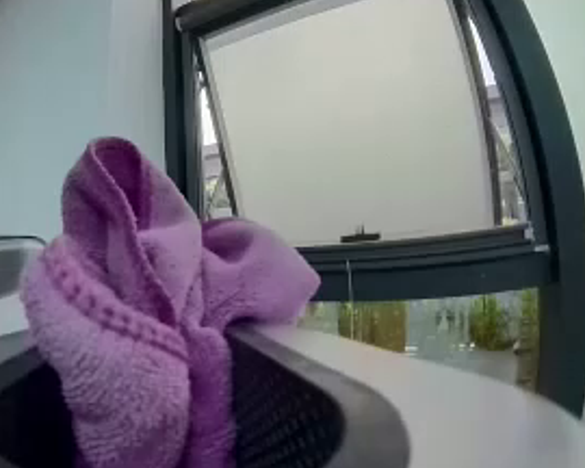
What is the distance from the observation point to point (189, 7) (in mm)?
848

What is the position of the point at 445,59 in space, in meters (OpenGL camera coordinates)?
(0.446, 0.439, -0.842)

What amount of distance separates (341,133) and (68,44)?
2.860 feet

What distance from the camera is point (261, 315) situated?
0.341 feet

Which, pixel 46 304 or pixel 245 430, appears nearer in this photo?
pixel 46 304

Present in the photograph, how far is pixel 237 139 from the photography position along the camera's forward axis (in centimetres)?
103.5

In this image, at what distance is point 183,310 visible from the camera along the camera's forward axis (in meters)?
0.087

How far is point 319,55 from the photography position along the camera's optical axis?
3.016 ft

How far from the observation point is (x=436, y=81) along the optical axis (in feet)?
2.828

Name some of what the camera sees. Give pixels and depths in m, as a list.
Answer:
- cloth (154, 347): 0.076 m

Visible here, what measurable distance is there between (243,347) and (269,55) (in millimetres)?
1044

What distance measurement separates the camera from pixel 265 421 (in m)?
0.088

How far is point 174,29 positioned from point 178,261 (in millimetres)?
1059

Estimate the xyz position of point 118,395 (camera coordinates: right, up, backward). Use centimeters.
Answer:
(-3.7, -4.0, -6.9)

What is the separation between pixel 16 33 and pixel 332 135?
1.299 metres

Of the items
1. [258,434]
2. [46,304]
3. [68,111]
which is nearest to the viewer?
[46,304]

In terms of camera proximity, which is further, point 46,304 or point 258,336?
point 258,336

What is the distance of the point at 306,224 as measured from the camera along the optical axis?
1031 mm
